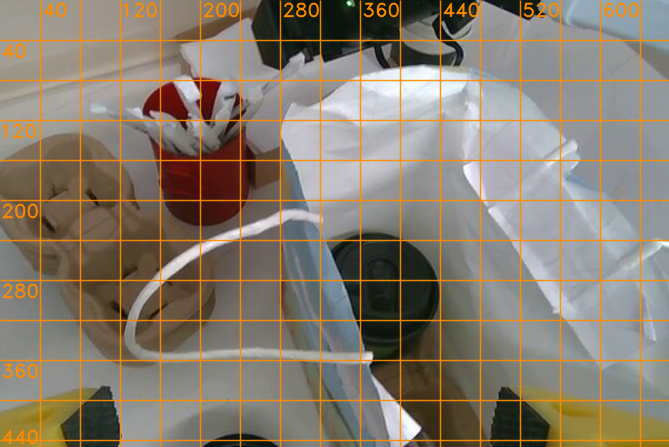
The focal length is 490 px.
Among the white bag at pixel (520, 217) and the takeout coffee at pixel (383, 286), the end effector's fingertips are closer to the white bag.
